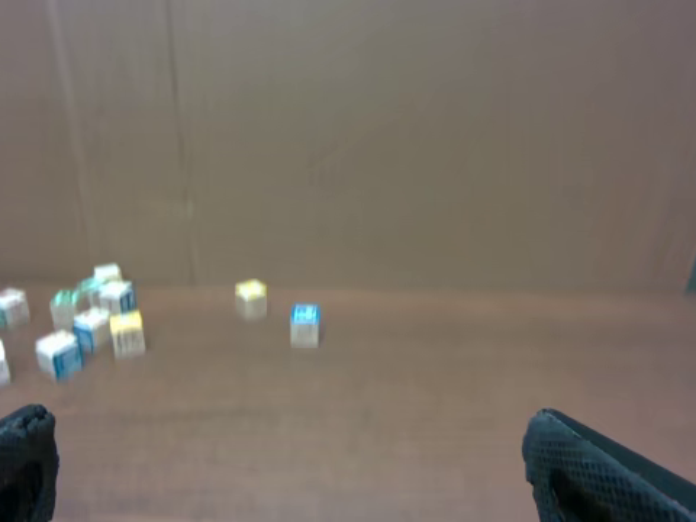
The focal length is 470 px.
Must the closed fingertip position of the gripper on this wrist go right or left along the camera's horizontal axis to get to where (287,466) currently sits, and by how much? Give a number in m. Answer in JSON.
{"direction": "left", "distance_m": 0.035}

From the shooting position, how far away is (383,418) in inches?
15.72

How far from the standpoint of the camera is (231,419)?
1.259 ft

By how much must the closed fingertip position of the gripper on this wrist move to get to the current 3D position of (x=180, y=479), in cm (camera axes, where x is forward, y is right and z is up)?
(23.0, -11.0, -12.2)

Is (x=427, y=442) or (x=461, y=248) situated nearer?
(x=427, y=442)

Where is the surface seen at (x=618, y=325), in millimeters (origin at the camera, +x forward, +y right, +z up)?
(575, 311, -75)

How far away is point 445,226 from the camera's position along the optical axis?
63.0 cm

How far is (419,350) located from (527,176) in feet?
0.89

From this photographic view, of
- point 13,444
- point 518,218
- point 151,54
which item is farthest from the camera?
point 518,218

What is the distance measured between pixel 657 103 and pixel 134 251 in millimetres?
686

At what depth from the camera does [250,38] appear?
1.740ft

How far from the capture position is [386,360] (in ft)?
1.58

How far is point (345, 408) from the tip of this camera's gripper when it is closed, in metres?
0.33

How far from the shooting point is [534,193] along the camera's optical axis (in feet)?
2.03

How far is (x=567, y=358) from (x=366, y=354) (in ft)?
0.67

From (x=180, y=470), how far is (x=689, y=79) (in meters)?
0.67

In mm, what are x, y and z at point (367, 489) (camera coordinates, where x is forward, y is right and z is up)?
(331, 13, -159)

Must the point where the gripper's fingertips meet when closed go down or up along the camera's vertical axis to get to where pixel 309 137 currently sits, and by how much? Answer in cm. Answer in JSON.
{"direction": "up", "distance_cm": 18.7}

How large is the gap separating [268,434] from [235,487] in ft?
0.18

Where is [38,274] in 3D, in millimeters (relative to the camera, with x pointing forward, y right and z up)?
(639, -449, -20)

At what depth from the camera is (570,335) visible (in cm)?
54.7

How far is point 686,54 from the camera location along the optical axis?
566 millimetres

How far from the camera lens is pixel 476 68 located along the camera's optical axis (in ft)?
1.83

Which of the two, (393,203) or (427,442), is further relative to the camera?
(393,203)

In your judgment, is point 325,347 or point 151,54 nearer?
point 325,347

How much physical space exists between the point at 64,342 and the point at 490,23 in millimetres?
564

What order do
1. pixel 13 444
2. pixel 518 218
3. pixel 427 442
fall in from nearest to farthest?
1. pixel 13 444
2. pixel 427 442
3. pixel 518 218
